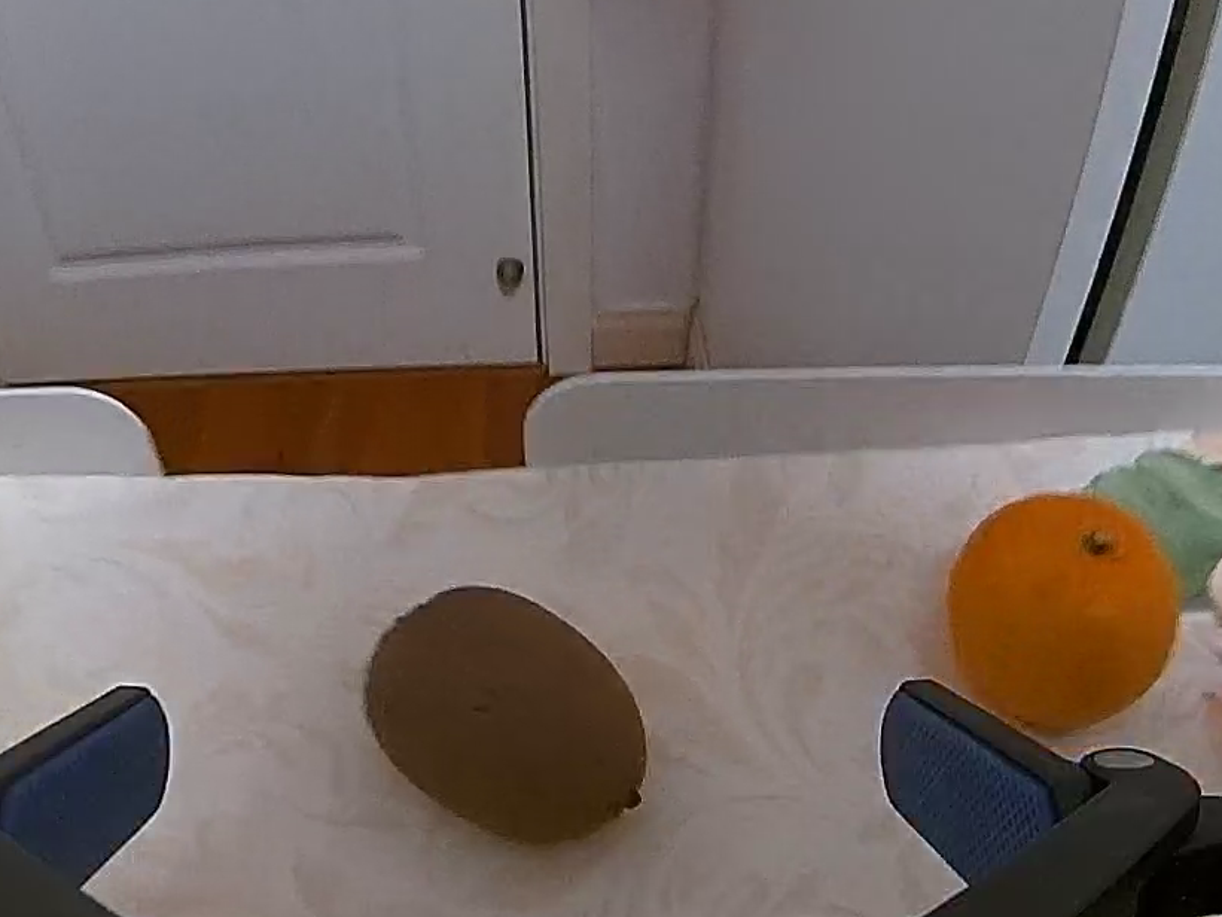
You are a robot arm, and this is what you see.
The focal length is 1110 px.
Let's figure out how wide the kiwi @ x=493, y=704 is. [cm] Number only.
6.5
